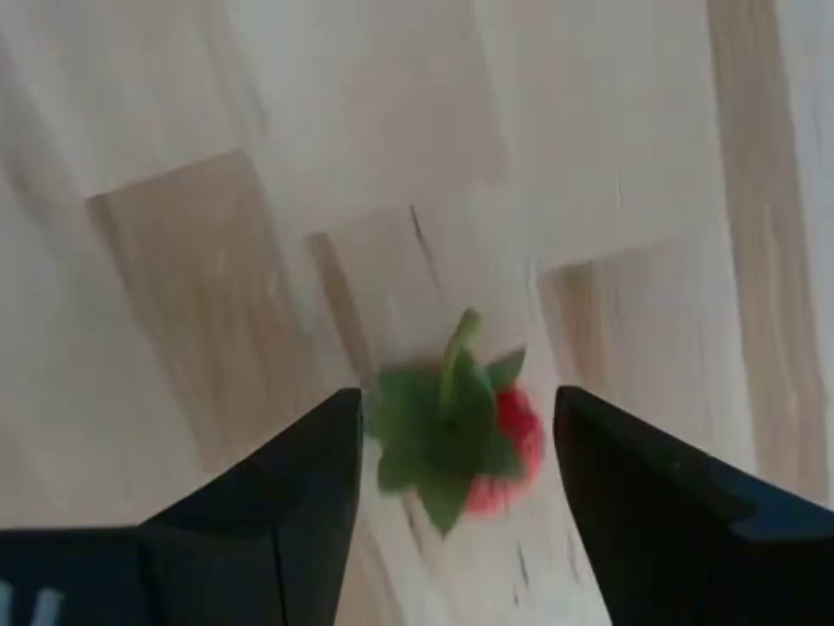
1. Break down the path from the hand to the green-topped strawberry at column 457, row 442 into its three gripper-frame parts. Report lengths in centimeters. Just the number. Count left and down and forward as positive.
(+0.0, +1.4, +1.2)
